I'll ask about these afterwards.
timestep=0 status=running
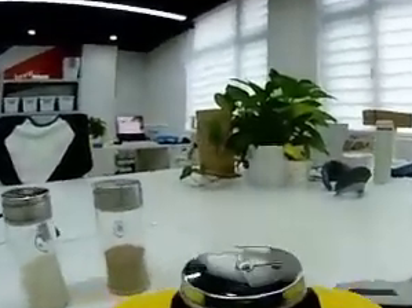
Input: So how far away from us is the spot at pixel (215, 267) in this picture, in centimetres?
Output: I'd estimate 10 centimeters.
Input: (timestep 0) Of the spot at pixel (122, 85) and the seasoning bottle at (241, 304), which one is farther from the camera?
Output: The spot at pixel (122, 85) is the farther one.
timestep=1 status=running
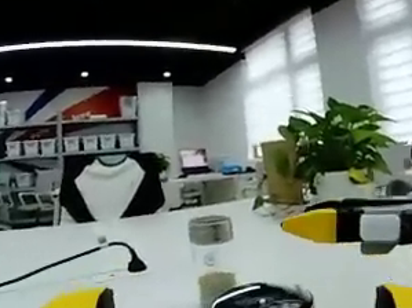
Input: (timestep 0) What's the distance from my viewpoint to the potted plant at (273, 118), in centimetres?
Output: Estimated at 82 centimeters.
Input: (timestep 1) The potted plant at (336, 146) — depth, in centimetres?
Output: About 81 centimeters.
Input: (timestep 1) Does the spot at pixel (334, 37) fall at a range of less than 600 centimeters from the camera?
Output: Yes
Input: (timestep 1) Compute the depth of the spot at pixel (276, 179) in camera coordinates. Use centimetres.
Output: Its depth is about 108 centimeters.
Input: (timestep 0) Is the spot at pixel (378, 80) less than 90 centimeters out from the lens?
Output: No
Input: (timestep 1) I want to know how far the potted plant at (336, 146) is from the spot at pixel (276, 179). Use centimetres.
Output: About 32 centimeters apart.
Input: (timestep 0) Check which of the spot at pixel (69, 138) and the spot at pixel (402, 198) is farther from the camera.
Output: The spot at pixel (69, 138) is the more distant one.
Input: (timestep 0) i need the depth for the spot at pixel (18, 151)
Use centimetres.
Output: Somewhere near 100 centimeters.
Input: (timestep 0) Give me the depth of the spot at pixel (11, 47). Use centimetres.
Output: I'd estimate 412 centimeters.
